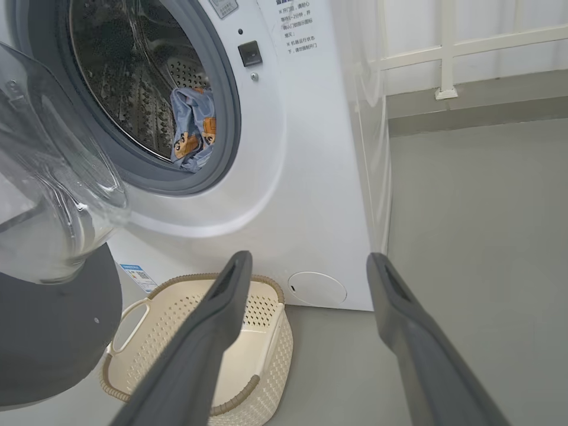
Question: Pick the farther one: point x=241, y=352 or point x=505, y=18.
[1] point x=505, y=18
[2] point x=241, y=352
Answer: [1] point x=505, y=18

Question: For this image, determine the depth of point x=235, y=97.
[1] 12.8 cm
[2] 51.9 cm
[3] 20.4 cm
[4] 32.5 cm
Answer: [4] 32.5 cm

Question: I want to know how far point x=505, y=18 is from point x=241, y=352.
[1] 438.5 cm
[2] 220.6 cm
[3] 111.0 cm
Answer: [3] 111.0 cm

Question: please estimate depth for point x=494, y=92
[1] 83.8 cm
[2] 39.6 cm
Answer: [1] 83.8 cm

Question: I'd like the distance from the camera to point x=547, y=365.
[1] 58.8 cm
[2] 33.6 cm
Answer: [2] 33.6 cm

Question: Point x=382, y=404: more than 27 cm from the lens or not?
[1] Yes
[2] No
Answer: [1] Yes

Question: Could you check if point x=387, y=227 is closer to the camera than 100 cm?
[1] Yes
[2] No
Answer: [1] Yes

